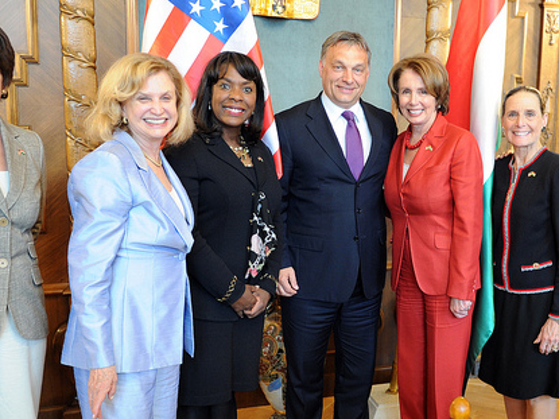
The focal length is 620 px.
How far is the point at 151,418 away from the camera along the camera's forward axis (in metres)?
1.91

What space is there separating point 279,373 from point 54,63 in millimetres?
1965

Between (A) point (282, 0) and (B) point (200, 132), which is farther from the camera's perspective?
(A) point (282, 0)

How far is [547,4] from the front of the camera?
412 cm

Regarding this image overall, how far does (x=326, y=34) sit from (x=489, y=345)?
2.00 m

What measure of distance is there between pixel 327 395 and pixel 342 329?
1.32 metres

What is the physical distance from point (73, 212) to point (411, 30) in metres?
2.66

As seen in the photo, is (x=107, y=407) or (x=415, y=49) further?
(x=415, y=49)

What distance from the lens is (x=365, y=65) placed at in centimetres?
253

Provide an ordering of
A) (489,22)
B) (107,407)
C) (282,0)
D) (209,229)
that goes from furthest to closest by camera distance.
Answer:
(282,0) → (489,22) → (209,229) → (107,407)

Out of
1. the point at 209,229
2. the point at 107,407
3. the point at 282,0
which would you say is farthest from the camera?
the point at 282,0

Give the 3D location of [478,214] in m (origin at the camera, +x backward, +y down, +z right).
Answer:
(-2.40, 0.02, 0.77)

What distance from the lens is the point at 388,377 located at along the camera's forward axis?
13.0ft

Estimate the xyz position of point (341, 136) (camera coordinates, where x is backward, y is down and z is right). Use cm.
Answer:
(-257, -30, 25)

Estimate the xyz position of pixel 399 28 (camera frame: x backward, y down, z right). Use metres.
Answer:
(-3.75, -1.07, 0.71)

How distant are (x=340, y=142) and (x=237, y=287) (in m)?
0.78

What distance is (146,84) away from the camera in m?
1.86

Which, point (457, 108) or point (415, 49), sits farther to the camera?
point (415, 49)

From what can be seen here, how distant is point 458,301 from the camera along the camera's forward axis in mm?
2421

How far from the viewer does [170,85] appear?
1899mm

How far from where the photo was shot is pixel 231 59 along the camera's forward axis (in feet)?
7.29

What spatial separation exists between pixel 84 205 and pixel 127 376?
526 millimetres

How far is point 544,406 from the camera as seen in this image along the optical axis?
257cm
